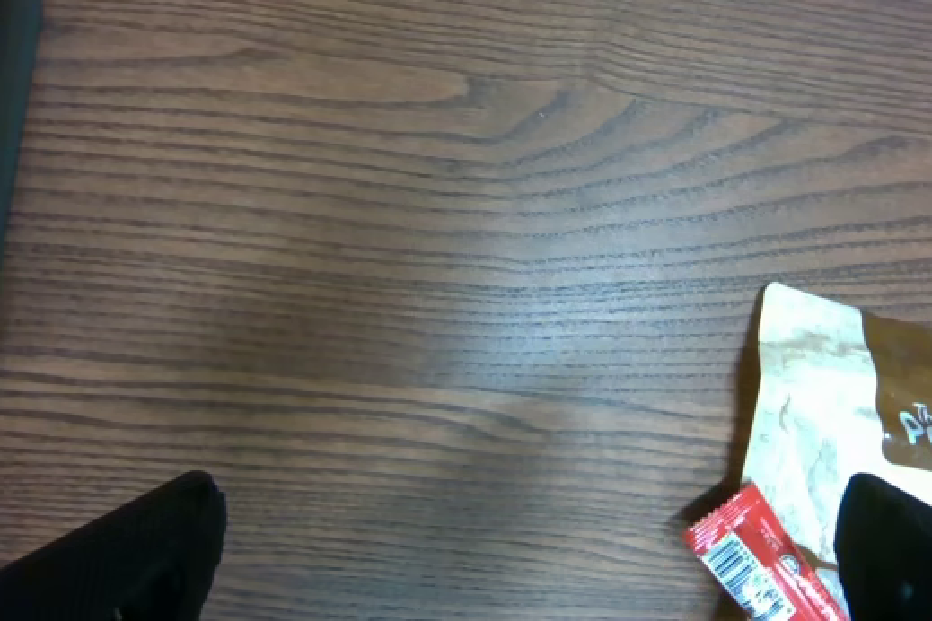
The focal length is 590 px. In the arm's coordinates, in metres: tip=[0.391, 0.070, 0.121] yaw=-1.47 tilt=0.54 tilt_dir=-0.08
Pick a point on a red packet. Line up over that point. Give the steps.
Red packet: at (742, 546)
Going straight down, the gripper lands at: (484, 414)
Error right in the image: about 0.093 m
Error up in the image: about -0.047 m
Image right, in the arm's axes = (cos(yaw), sin(yaw)) = (cos(-1.47), sin(-1.47)) = (0.101, -0.995)
Image up, in the arm's axes = (-sin(yaw), cos(yaw)) = (0.995, 0.101)
Move = error right * image right + error up * image up = 0.093 * (0.101, -0.995) + (-0.047) * (0.995, 0.101) = (-0.037, -0.097) m
Goal = tip + move = (0.391, 0.070) + (-0.037, -0.097) = (0.354, -0.027) m
Distance to move = sqrt((-0.037)^2 + (-0.097)^2) = 0.104 m
Lined up to begin with (within 0.02 m)? 0.104 >= 0.02, so no
